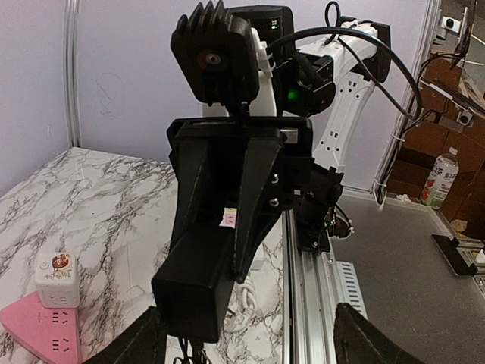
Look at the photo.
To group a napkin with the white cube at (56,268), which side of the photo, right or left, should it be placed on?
left
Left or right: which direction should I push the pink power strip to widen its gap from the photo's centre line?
left
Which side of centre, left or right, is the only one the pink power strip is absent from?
right
